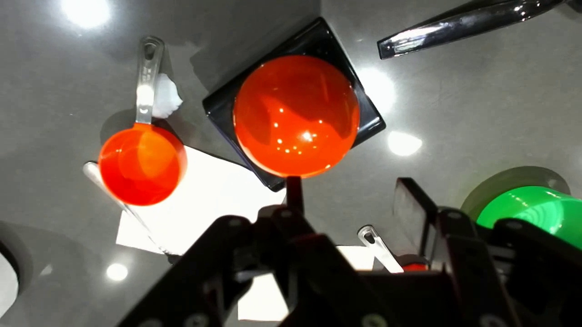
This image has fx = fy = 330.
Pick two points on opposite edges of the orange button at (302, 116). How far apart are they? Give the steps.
True size ~ 8.9 cm
Endpoints: (233, 116), (359, 116)
Size in pixels = 359 - 233 = 126 px
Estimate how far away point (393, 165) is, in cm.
35.0
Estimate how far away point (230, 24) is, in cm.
29.0
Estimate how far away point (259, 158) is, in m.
0.231
